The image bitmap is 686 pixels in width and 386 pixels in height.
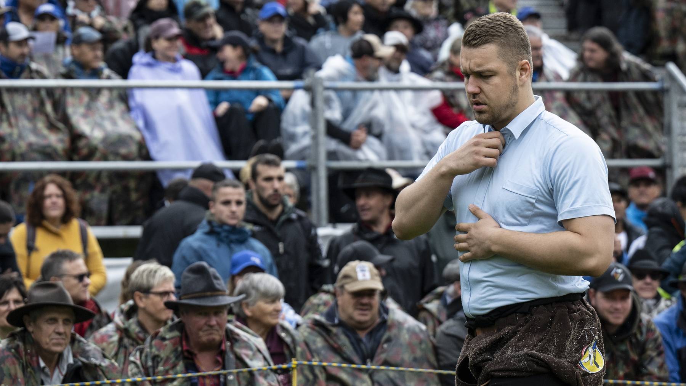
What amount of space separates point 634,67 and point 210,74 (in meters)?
4.42

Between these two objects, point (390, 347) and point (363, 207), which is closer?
point (390, 347)

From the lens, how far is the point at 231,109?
17.4 m

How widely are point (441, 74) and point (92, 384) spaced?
9.68 meters

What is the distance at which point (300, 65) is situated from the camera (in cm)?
2009

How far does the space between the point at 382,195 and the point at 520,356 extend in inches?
385

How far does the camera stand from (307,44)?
21.4 metres

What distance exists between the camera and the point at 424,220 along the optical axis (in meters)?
6.73

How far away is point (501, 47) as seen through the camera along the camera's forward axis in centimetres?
625

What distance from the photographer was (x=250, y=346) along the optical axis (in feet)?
38.8

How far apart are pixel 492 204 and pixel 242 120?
11.2 m

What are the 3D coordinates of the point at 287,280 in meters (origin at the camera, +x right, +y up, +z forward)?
(-0.43, -0.68, 15.32)

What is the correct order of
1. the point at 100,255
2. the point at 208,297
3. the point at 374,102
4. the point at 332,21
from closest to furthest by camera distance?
the point at 208,297 < the point at 100,255 < the point at 374,102 < the point at 332,21

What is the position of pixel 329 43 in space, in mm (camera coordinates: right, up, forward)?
(-148, 1588, 20984)

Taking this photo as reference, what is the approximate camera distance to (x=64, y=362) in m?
11.0

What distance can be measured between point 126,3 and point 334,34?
2600 mm

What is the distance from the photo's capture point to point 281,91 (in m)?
18.6

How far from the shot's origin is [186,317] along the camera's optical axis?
38.5 ft

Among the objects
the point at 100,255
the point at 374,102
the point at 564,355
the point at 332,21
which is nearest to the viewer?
the point at 564,355

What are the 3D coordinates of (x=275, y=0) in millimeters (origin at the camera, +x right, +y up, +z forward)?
(-807, 2305, 23687)

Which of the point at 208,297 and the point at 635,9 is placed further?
the point at 635,9

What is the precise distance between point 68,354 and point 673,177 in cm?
929

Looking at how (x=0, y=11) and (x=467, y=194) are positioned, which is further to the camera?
(x=0, y=11)
